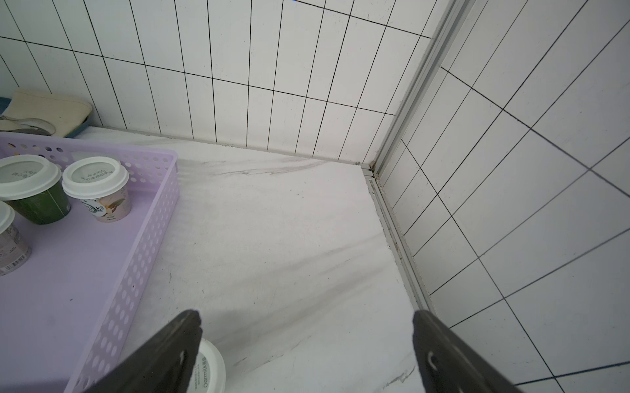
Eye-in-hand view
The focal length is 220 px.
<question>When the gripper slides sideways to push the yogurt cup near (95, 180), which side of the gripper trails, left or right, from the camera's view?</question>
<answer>Right</answer>
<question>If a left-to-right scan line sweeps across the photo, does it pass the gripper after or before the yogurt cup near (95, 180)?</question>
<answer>After</answer>
